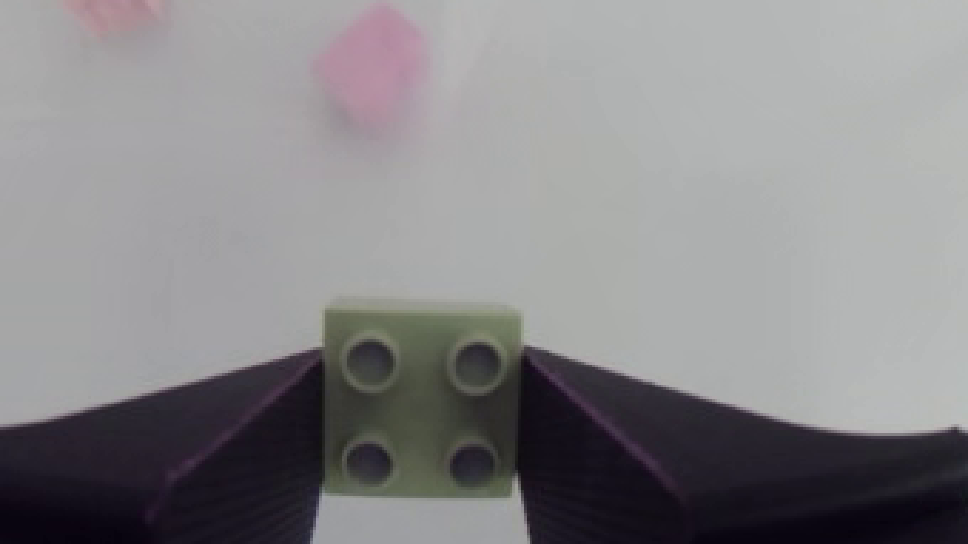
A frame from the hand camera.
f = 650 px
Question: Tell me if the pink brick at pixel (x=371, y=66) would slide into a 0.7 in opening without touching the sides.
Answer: no

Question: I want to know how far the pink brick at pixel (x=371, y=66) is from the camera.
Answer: Roughly 19 cm from the viewpoint.

